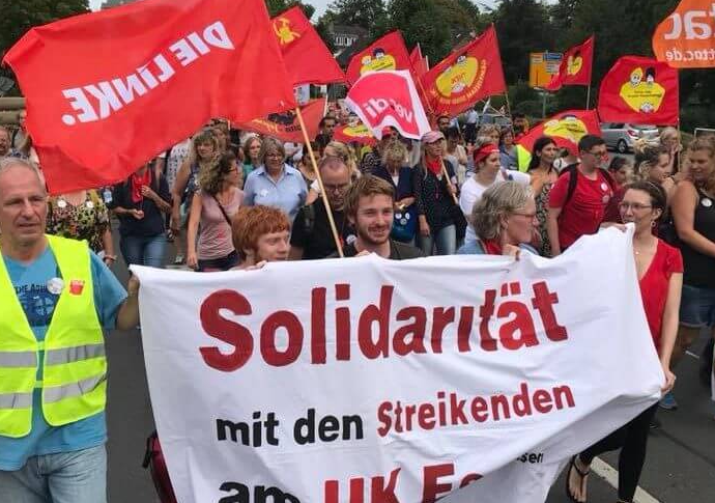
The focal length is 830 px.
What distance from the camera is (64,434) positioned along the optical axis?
2.77 metres

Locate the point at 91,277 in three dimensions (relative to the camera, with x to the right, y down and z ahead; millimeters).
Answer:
(-905, 89, 2896)

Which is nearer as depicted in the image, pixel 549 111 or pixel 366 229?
pixel 366 229

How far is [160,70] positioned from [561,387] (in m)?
2.24

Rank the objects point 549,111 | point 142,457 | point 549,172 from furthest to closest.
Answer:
point 549,111, point 549,172, point 142,457

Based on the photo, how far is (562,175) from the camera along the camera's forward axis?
6.15 metres

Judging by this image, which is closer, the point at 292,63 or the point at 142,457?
the point at 142,457

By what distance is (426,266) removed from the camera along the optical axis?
3.20 m

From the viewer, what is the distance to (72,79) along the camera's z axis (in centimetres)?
365

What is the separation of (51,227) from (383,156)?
3028 millimetres

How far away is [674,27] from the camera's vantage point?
650 cm

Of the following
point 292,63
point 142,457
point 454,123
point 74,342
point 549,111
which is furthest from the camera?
point 549,111

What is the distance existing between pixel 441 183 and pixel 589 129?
2830mm

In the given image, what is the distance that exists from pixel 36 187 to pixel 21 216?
13 cm

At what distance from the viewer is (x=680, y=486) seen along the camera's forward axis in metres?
4.24

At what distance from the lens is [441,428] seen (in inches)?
125

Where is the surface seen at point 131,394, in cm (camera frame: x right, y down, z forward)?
(-156, 99, 584)

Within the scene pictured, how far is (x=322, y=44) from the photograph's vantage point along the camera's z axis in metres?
10.9

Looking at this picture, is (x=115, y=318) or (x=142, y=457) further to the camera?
(x=142, y=457)

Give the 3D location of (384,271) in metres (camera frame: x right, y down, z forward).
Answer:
(0.11, 0.07, 3.15)

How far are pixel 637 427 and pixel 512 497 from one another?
2.53 feet

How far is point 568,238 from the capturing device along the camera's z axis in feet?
20.3

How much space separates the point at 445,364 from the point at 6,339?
154 cm
